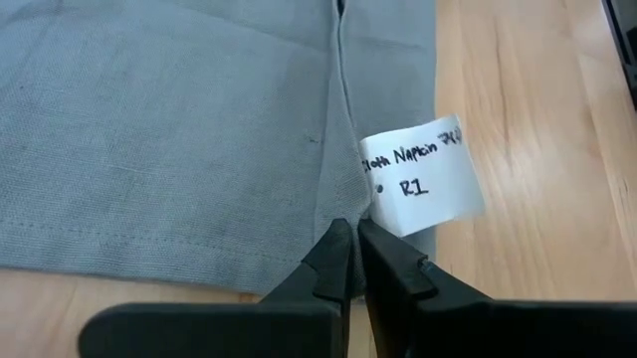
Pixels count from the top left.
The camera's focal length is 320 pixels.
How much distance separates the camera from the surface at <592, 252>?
Its depth is about 16.7cm.
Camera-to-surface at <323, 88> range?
15.0cm or so.
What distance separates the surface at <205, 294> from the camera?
Somewhere near 10.7cm.
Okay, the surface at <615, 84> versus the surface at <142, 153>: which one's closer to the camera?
The surface at <142, 153>, it seems.
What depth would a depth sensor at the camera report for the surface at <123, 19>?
The surface at <123, 19> sits about 13.2cm away.
